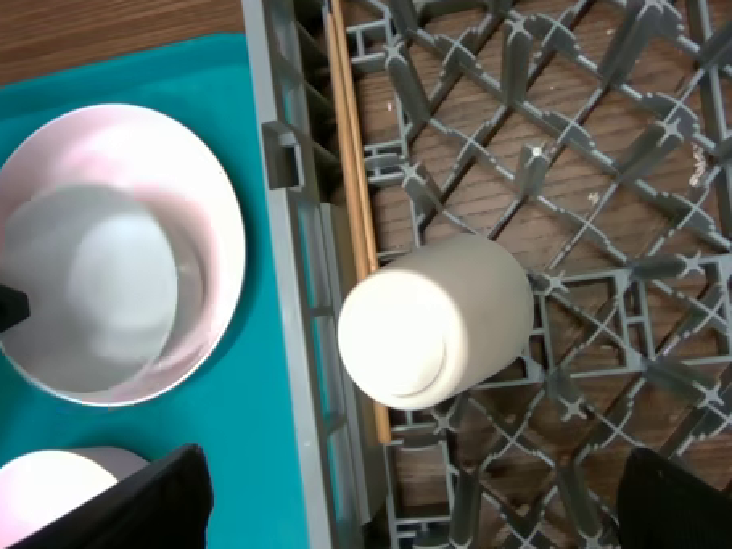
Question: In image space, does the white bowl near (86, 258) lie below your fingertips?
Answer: No

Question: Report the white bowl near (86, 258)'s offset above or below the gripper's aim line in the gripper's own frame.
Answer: Down 5.4 cm

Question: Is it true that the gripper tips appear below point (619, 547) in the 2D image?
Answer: No

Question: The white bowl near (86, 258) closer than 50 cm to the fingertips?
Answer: Yes

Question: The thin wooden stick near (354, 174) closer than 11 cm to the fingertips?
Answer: No

